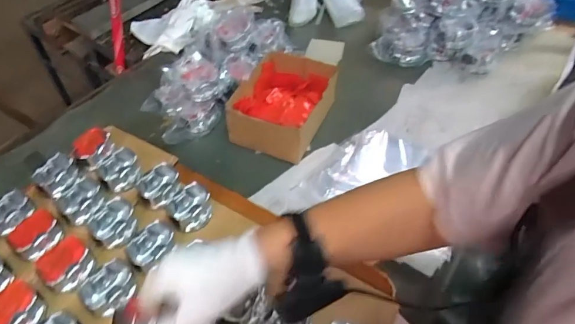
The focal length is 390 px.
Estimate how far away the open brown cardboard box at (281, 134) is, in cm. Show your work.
Endpoints: (296, 54), (263, 153)
Real span ≈ 20.6 cm
Span in pixels = sqrt((296 - 263)^2 + (153 - 54)^2) = 104 px
Depth = focal length * real span / span in pixels = 390 * 20.6 / 104 = 77.3 cm
